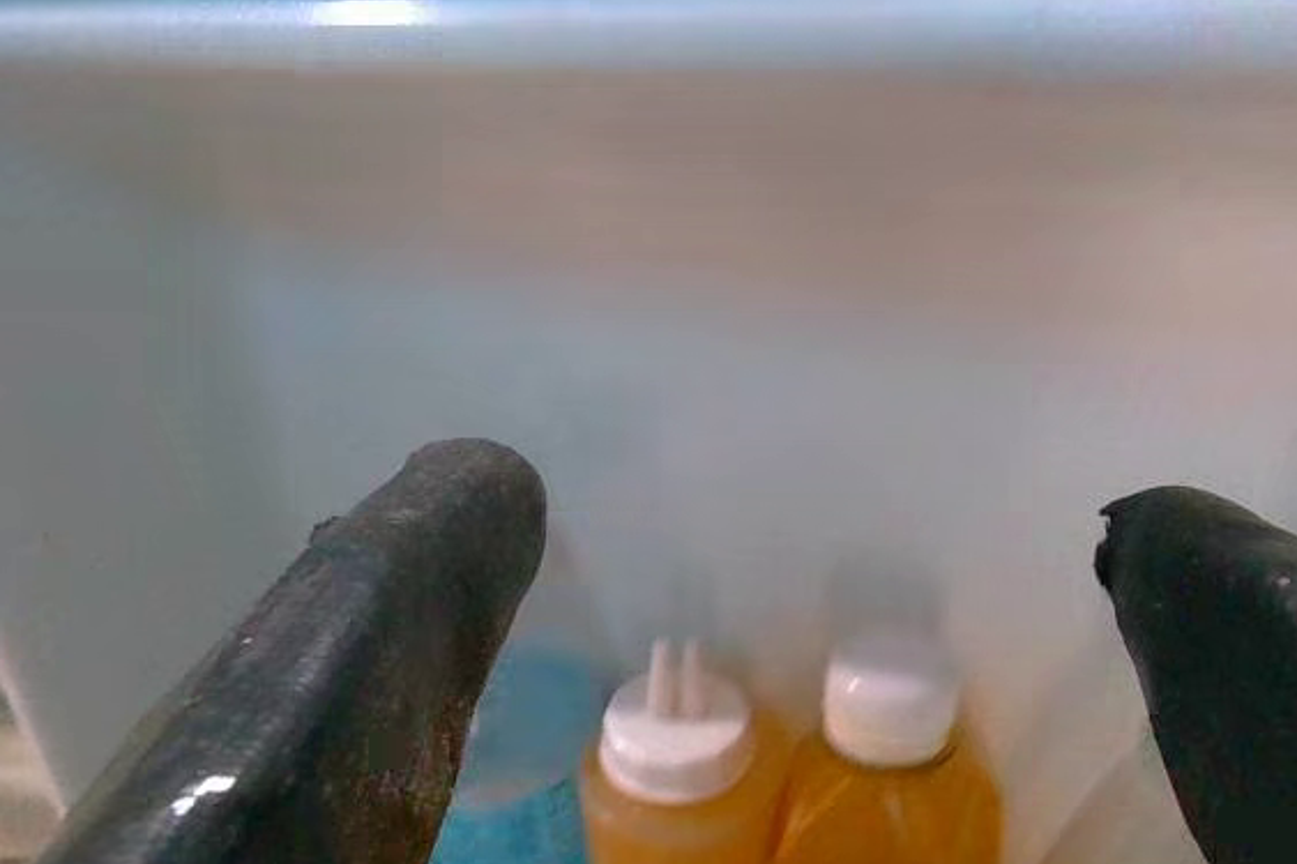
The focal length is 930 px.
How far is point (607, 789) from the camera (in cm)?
22.8
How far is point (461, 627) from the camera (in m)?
0.08
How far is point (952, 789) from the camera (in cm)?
21.0
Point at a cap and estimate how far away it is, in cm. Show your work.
Pixel: (678, 722)
Edges: (619, 789), (726, 682)
Size in pixels = √((726 − 619)² + (789 − 682)²) = 151 px
Physical size ≈ 3.7 cm
Distance from the camera = focal length × physical size / size in pixels = 930 × 3.7 / 151 = 22.8 cm
